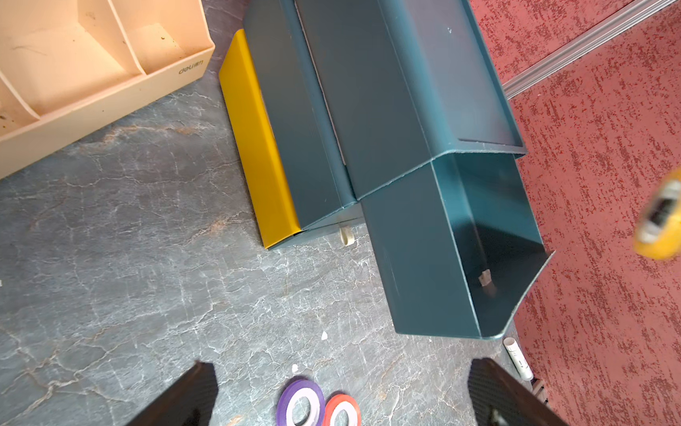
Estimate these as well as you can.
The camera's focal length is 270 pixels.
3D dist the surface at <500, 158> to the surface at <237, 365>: 32.5 cm.
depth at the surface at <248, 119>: 27.5 cm.
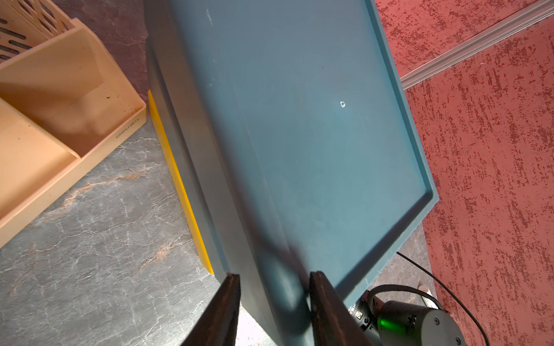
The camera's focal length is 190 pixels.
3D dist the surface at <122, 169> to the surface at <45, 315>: 15.2 cm.
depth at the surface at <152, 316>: 23.7 cm.
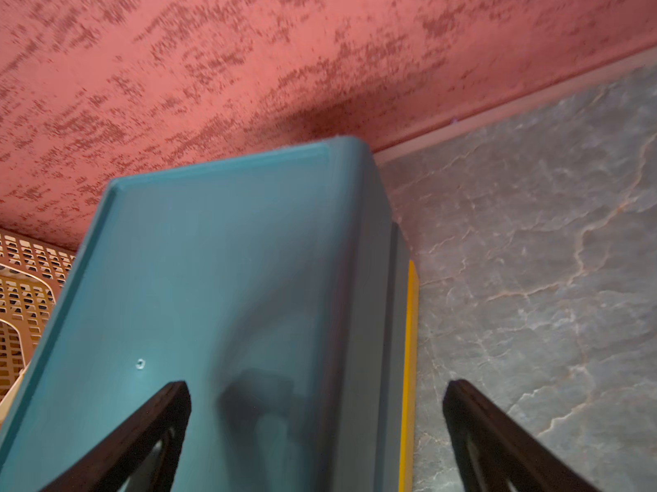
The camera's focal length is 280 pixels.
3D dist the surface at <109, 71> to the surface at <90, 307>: 24.6 cm.
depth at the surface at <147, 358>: 12.2 cm.
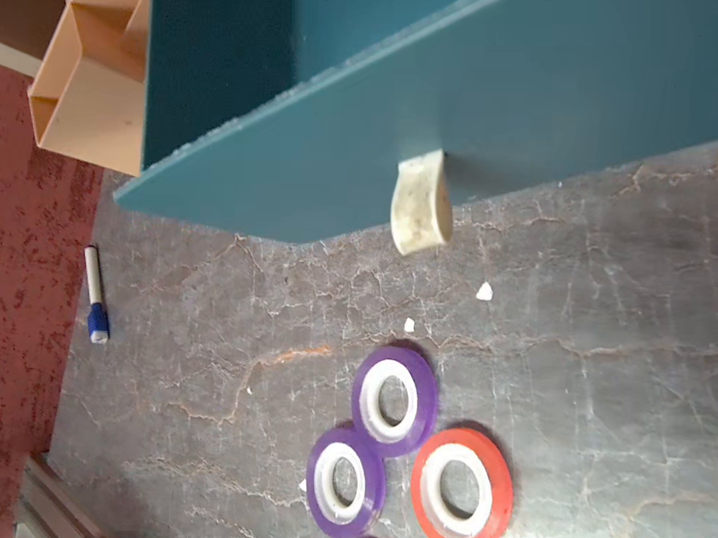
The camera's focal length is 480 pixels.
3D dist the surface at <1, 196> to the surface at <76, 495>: 30.9 cm.
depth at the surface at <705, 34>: 7.2 cm.
